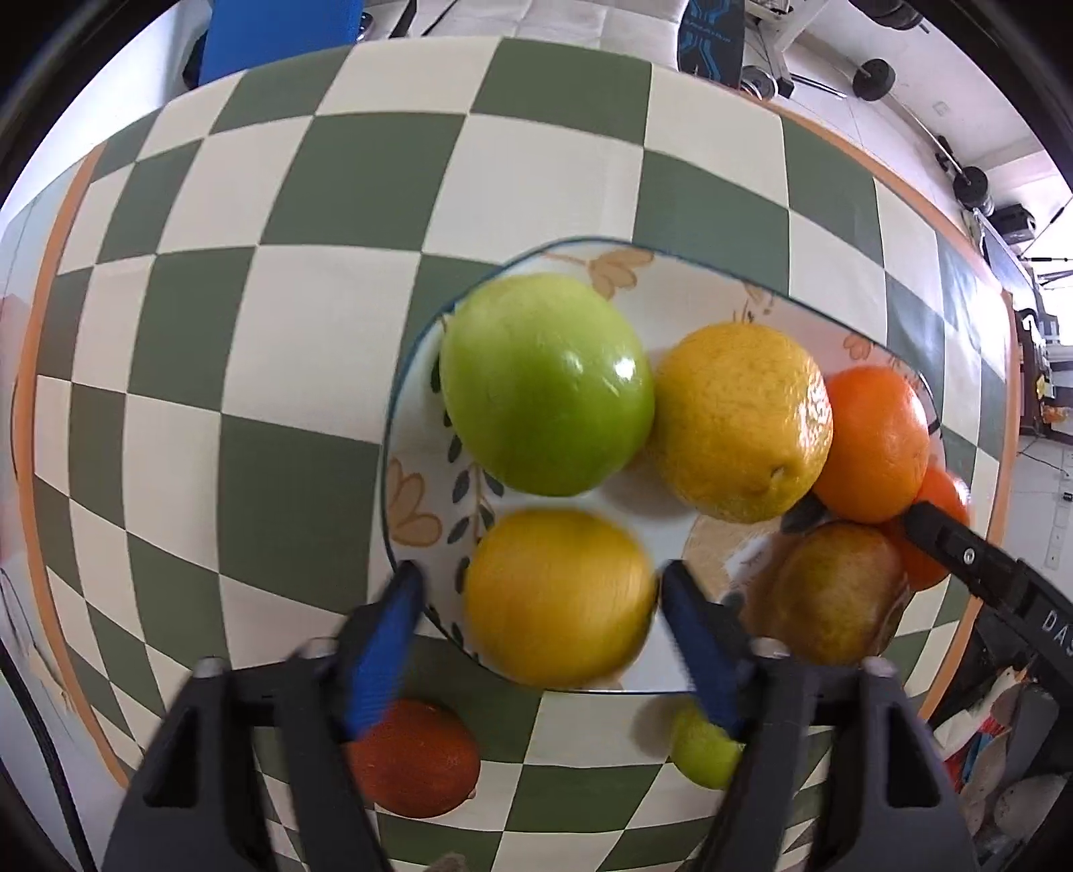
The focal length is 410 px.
Rotating the picture 90 degrees counterclockwise, which would sit farther left, the green apple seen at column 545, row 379 or the lemon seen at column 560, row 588?
Answer:
the green apple
Which side of the orange seen at column 870, row 479 is the green apple not on, right or left?
Answer:
right
Quick one: tapping the lemon to move it nearer the orange seen at column 870, row 479. left or right side, as seen in the image?
Answer:
left
If paint floods the photo upward from the bottom, does the green apple stay clear of it longer than the lemon?
Answer:
yes
